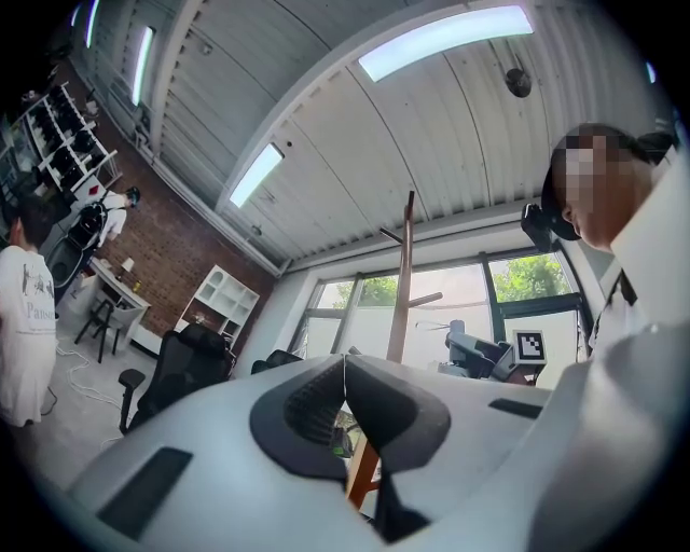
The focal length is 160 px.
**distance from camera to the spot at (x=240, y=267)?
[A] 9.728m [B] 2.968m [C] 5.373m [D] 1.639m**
B

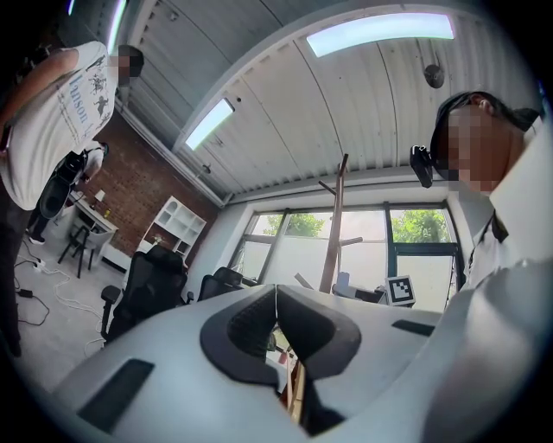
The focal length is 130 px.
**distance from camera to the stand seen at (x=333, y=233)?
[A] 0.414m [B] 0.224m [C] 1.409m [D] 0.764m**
A

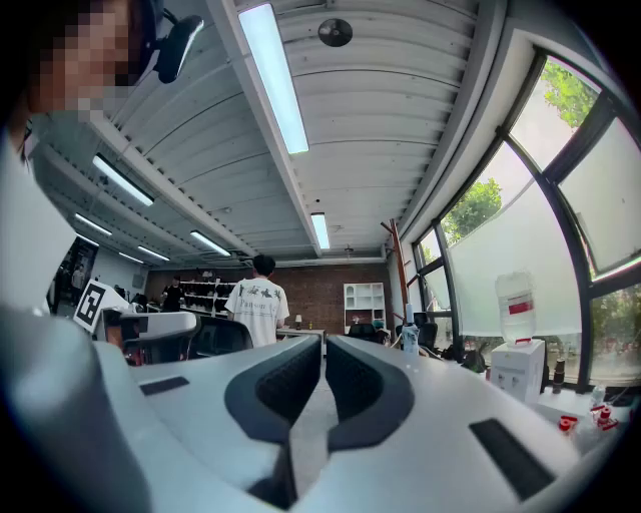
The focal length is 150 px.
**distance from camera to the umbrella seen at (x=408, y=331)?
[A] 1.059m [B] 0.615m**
B

